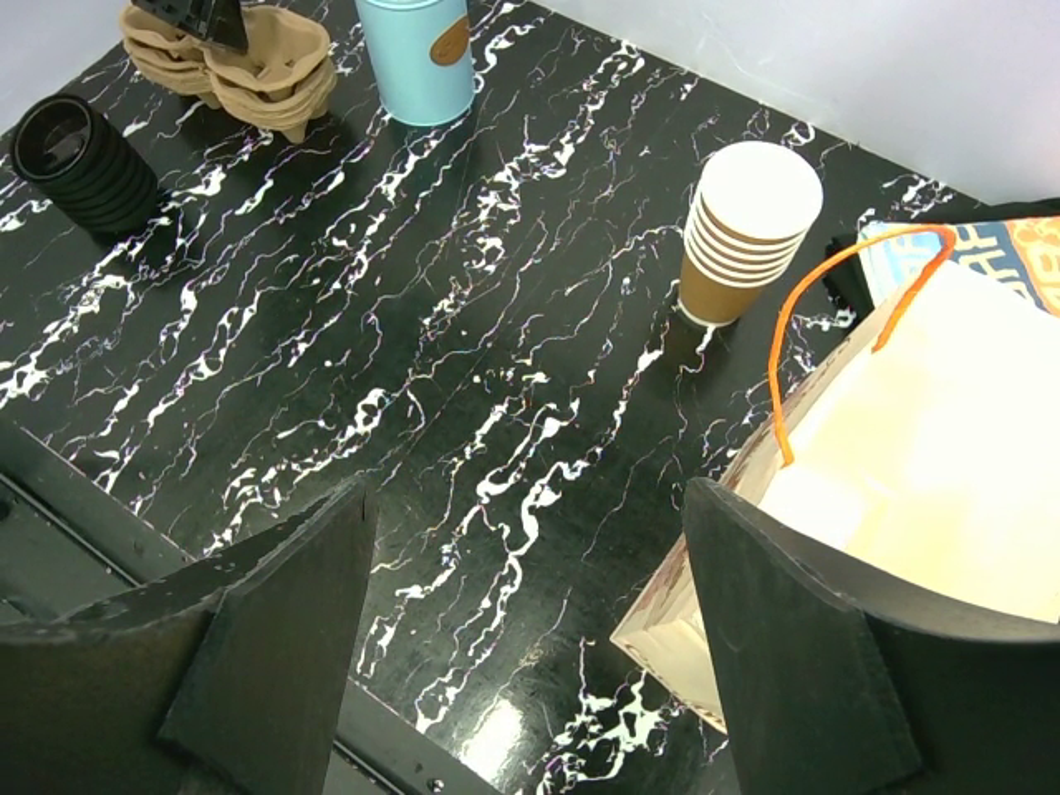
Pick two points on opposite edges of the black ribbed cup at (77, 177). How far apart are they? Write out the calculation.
True size ≈ 8.8 cm
Opposite edges: (54, 205), (116, 131)
Apparent size = √((116 - 54)² + (205 - 131)²) = 97 px
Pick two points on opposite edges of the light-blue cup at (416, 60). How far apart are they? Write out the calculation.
True size ≈ 9.8 cm
Opposite edges: (373, 64), (470, 56)
Apparent size = √((470 - 373)² + (64 - 56)²) = 97 px
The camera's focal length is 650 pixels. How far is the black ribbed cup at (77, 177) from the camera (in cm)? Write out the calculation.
Depth = focal length · true size / apparent size = 650 · 8.8 / 97 = 59.0 cm
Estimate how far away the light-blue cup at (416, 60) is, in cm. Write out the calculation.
Depth = focal length · true size / apparent size = 650 · 9.8 / 97 = 65.7 cm
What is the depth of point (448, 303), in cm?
61.2
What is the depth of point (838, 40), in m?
0.612
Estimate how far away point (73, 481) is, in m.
0.549
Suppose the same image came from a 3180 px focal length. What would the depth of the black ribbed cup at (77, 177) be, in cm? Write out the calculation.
Depth = focal length · true size / apparent size = 3180 · 8.8 / 97 = 288.5 cm
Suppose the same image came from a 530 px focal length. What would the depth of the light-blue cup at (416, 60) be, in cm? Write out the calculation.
Depth = focal length · true size / apparent size = 530 · 9.8 / 97 = 53.5 cm
